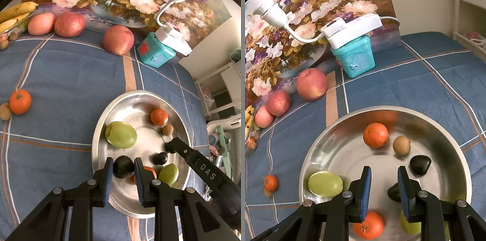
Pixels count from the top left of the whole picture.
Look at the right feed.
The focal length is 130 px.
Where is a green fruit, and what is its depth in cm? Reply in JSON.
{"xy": [326, 183], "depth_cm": 15.1}
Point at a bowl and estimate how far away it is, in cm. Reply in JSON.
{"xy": [445, 157], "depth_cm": 15.4}
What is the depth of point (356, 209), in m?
0.068
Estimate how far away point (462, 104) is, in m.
0.194
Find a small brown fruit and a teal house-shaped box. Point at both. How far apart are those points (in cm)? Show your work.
Small brown fruit: at (401, 146), depth ≈ 16.9 cm
Teal house-shaped box: at (353, 57), depth ≈ 22.8 cm
Gap in the image plane ≈ 19.7 cm
Depth gap = 22.8 − 16.9 = 5.9 cm
Straight-line distance = √(gap in the image plane² + depth gap²) = √(19.7² + 5.9²) = 20.6 cm
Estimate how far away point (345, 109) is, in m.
0.225
